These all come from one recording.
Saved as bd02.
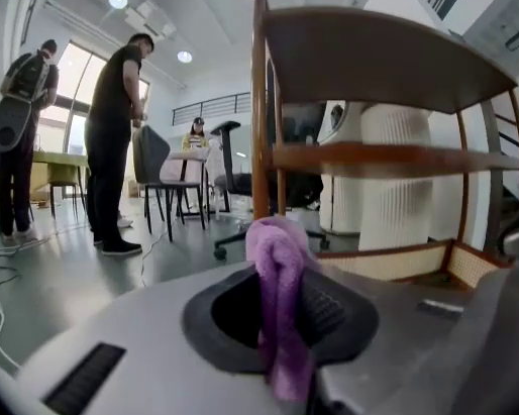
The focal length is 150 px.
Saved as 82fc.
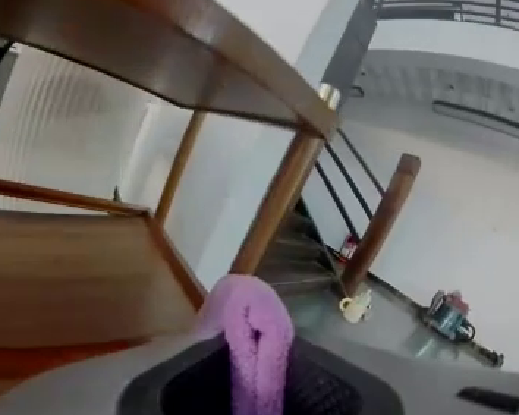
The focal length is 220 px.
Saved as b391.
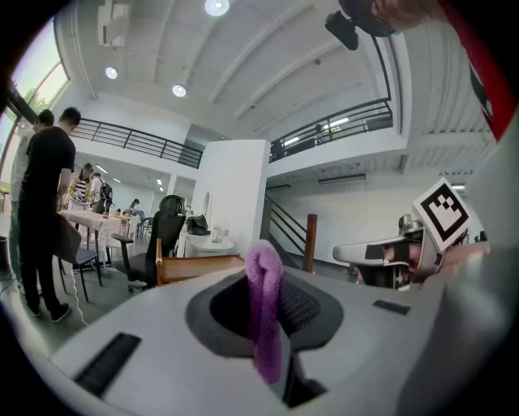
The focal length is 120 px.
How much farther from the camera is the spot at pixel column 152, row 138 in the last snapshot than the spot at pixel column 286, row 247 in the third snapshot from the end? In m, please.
2.920 m
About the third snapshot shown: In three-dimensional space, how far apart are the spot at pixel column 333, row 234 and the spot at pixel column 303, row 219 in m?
0.939 m
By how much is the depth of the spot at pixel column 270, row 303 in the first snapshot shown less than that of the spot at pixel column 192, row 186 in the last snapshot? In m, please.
4.049 m
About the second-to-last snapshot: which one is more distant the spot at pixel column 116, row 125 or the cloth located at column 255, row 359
The spot at pixel column 116, row 125
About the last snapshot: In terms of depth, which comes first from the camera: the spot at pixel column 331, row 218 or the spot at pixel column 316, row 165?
The spot at pixel column 316, row 165
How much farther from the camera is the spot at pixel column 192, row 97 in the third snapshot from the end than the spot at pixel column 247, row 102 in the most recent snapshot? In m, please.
0.627 m
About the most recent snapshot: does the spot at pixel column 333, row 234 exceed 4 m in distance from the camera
No
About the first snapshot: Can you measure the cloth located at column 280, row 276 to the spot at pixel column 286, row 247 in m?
0.020 m
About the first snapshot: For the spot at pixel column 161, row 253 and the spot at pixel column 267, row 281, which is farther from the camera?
The spot at pixel column 161, row 253
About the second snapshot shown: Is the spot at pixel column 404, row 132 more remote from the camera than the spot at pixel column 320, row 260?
Yes
